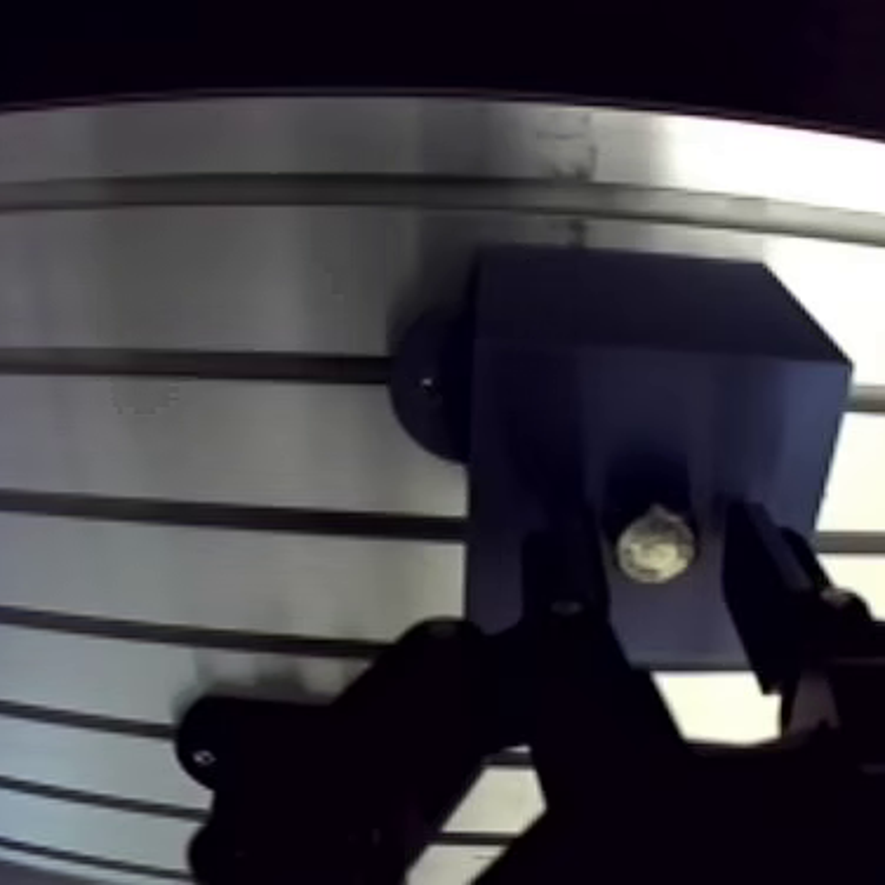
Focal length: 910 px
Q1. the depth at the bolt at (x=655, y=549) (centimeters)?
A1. 17.4 centimeters.

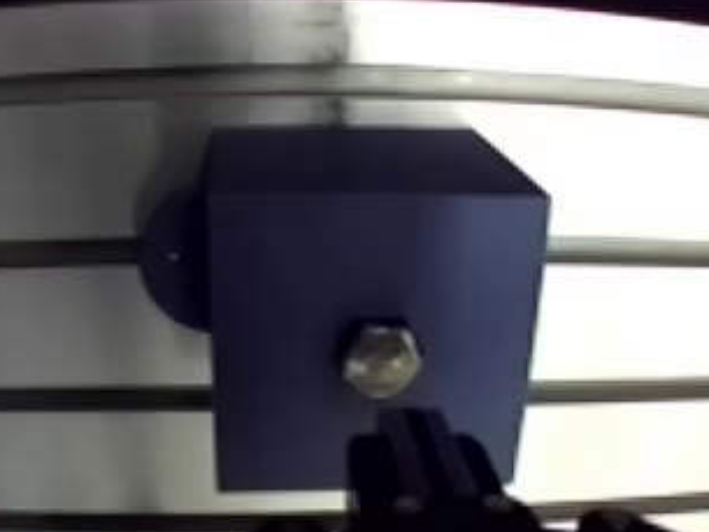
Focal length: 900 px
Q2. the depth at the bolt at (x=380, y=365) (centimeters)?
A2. 19.3 centimeters.

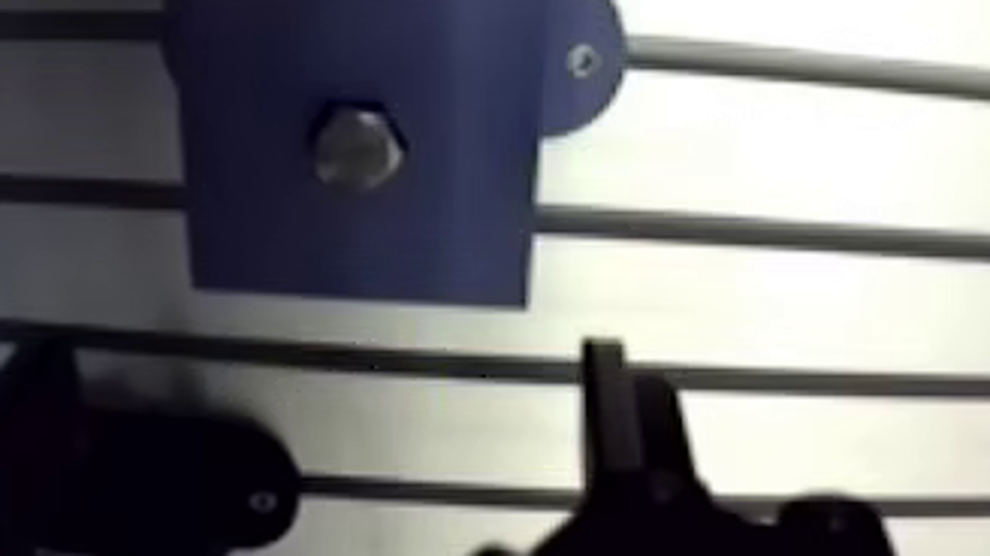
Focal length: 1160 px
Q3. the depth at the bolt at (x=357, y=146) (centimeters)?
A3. 22.7 centimeters.

